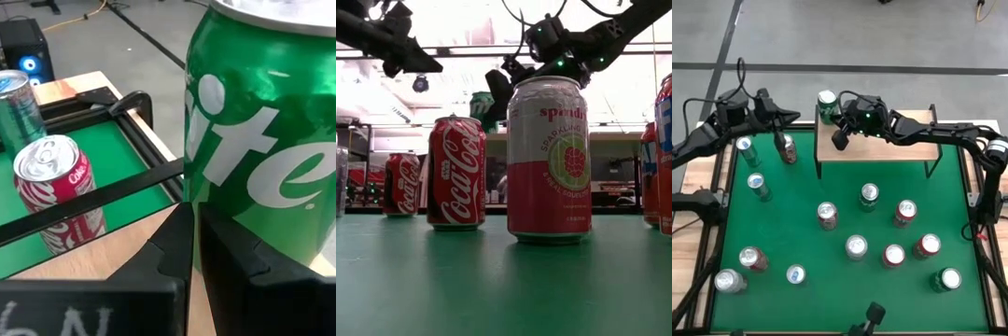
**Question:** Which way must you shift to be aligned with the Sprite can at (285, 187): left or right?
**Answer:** right

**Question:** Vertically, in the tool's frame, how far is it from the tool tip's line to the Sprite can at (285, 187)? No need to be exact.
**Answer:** 19 millimetres up

